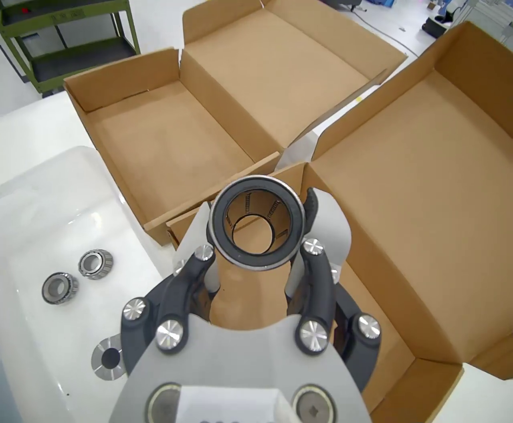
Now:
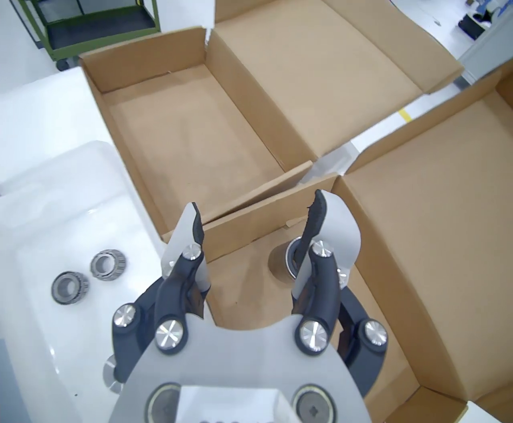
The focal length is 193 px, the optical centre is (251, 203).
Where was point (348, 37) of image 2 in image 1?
[303, 45]
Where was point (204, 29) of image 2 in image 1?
[176, 50]
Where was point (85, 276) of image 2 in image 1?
[75, 277]
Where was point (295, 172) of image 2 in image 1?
[263, 162]
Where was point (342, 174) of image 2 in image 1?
[309, 160]
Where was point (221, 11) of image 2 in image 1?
[189, 33]
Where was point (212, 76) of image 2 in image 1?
[187, 90]
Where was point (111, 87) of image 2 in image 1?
[94, 107]
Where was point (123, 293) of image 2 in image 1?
[111, 290]
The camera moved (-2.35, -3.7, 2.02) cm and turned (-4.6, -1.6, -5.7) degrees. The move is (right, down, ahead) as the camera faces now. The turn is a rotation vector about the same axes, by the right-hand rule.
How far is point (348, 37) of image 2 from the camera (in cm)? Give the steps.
Match in image 1: (303, 45)
Lens distortion: too large to triangulate
Depth ≈ 29.2 cm
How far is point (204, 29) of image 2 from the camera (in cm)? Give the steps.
Match in image 1: (176, 50)
Lens distortion: too large to triangulate
Depth ≈ 31.8 cm
